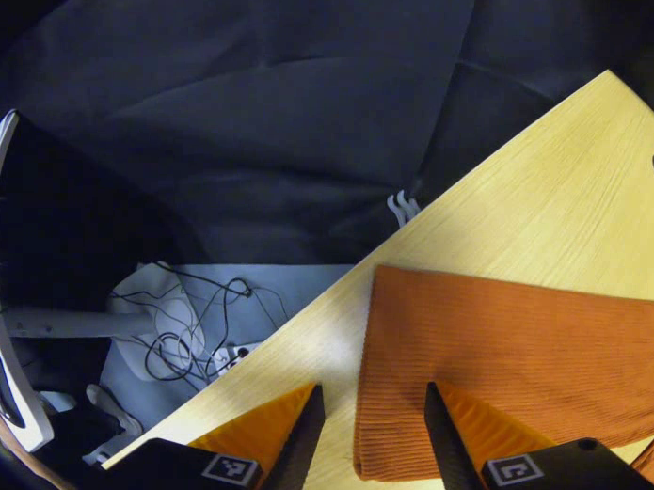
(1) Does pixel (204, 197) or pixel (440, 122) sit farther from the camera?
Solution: pixel (204, 197)
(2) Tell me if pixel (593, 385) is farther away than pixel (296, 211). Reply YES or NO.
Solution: NO.
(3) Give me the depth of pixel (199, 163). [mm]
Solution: 641
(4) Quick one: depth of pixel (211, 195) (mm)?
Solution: 813
